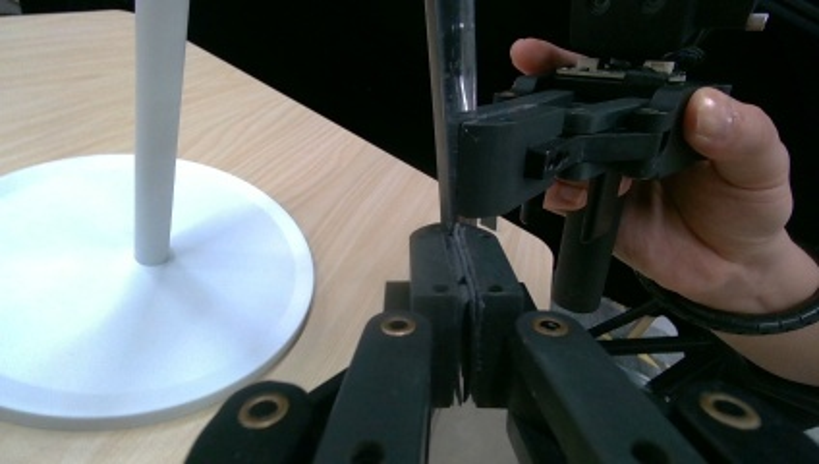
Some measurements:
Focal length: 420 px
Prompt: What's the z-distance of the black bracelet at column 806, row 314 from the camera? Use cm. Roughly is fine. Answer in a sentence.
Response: It's roughly 22 cm from the lens.

